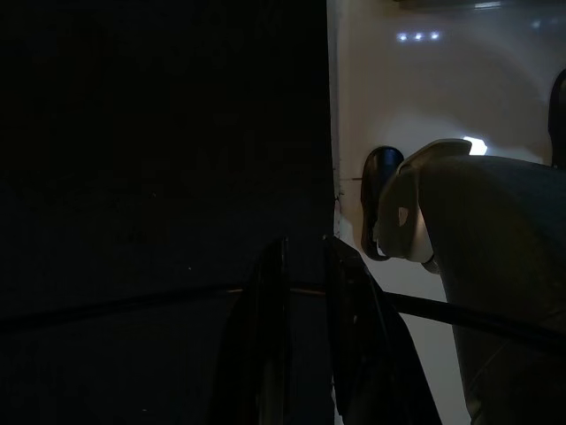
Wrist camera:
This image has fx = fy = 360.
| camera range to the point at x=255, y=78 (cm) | 52.0 |
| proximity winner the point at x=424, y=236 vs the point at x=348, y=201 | point at x=424, y=236 |
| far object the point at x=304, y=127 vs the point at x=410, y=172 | point at x=304, y=127 |
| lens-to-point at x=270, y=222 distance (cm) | 56.3 |
